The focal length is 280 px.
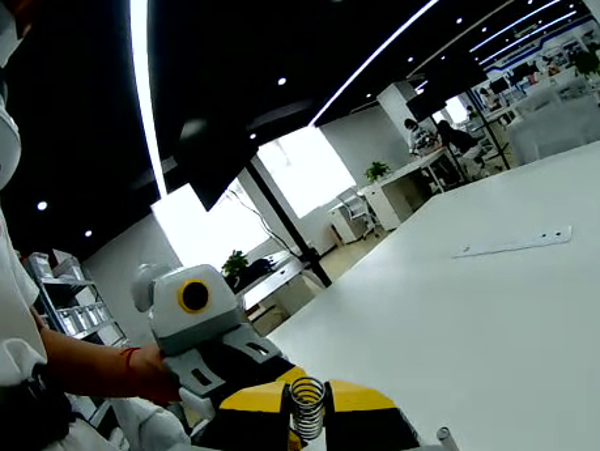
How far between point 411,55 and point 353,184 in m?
3.142

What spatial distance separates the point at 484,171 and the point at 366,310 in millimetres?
4242

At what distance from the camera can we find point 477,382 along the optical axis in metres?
0.231

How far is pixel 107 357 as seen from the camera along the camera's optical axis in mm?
238

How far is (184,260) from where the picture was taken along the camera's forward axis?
4.403 meters

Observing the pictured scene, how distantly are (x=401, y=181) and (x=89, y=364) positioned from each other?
4359 mm

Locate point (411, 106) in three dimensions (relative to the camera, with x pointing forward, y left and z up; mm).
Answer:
(3508, -1569, 1755)

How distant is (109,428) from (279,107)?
5033mm

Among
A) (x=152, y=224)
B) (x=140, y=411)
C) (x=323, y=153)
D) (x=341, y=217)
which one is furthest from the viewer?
(x=323, y=153)

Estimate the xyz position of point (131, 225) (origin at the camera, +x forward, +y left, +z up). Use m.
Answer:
(4.231, 2.966, 0.070)

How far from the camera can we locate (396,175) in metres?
3.738

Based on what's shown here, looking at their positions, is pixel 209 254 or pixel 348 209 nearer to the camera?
pixel 209 254

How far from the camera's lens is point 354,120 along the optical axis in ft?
19.700

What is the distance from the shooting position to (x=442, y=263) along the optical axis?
0.570m

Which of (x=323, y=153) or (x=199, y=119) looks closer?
(x=199, y=119)

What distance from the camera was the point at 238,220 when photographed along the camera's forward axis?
15.815ft

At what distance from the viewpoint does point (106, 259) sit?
156.76 inches

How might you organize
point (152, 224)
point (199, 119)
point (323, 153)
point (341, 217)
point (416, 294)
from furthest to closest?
point (323, 153) → point (341, 217) → point (152, 224) → point (199, 119) → point (416, 294)

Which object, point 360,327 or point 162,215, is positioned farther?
point 162,215

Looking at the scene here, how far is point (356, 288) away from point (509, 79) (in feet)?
24.856

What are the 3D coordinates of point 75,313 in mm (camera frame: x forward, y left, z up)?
(1806, 2067, -722)

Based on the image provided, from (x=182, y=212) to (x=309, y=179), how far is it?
2539 mm

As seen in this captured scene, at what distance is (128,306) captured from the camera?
3897 millimetres
